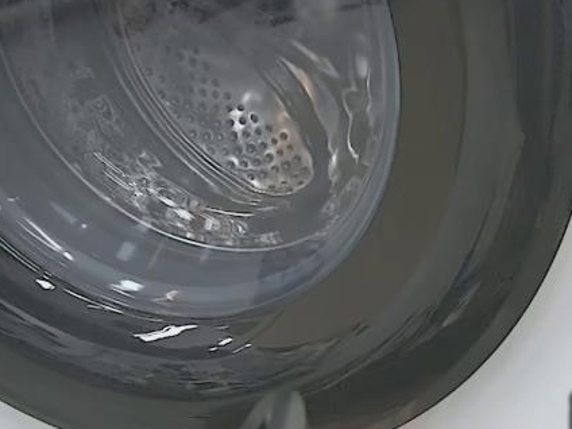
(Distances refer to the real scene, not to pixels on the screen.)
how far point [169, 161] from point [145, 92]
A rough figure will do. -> Around 44 millimeters.
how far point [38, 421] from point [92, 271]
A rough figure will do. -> Around 158 millimeters.
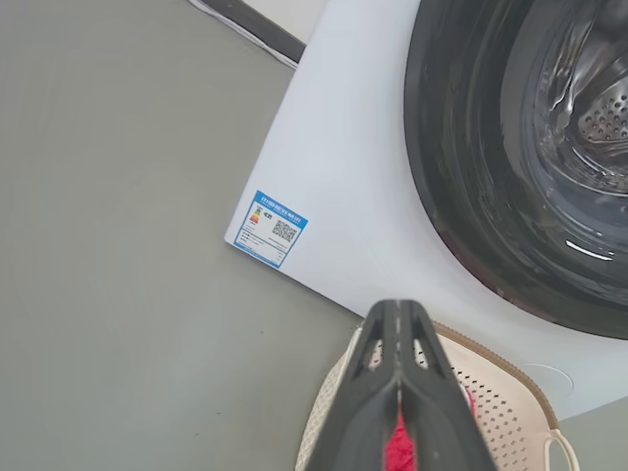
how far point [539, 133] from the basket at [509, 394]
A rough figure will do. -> Around 339 millimeters.
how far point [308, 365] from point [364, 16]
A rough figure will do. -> Around 415 millimeters.
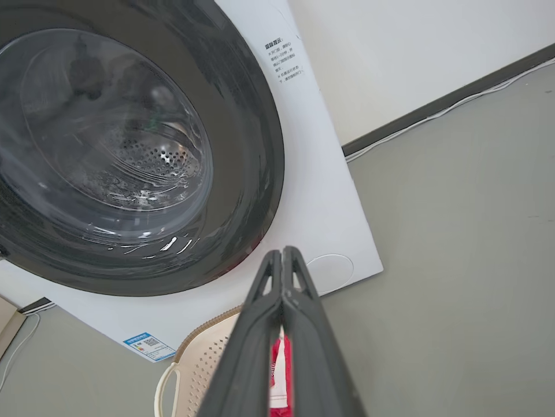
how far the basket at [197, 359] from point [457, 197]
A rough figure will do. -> Around 689 millimeters.
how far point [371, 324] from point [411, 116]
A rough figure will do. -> Around 776 millimeters.
